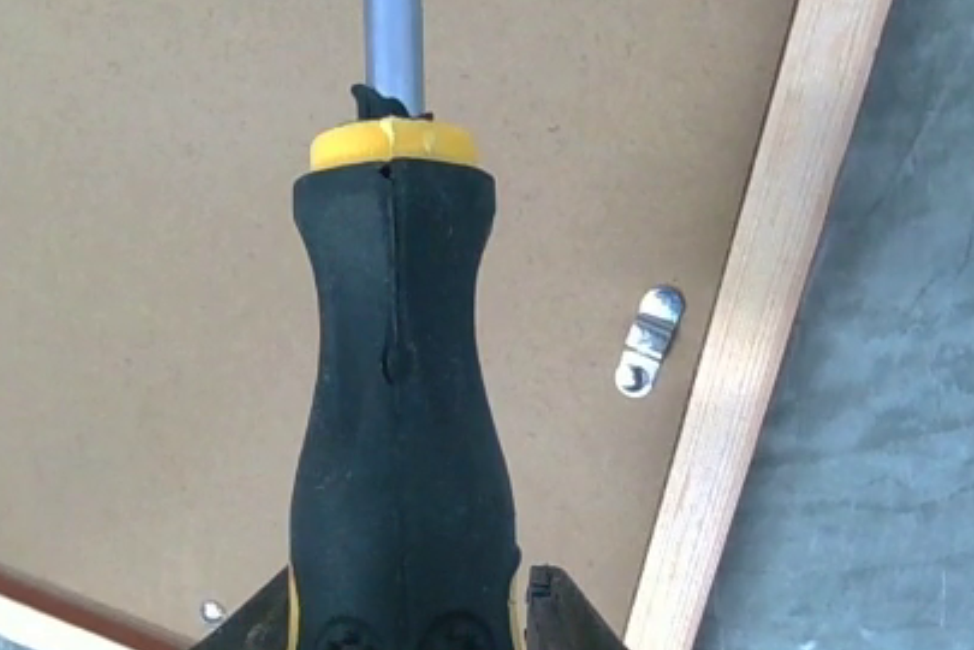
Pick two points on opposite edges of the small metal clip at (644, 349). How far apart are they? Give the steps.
True size ≈ 2.3 cm
Edge pixels: (625, 394), (671, 288)
Size in the image = √((671 - 625)² + (394 - 288)²) = 116 px
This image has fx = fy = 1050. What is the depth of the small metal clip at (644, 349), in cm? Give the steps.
Distance from the camera = focal length × true size / size in the image = 1050 × 2.3 / 116 = 20.8 cm
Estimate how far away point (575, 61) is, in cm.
19.6
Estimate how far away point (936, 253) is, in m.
0.192
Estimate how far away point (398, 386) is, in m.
0.102
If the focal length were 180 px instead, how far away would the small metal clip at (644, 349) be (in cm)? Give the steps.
Distance from the camera = focal length × true size / size in the image = 180 × 2.3 / 116 = 3.6 cm
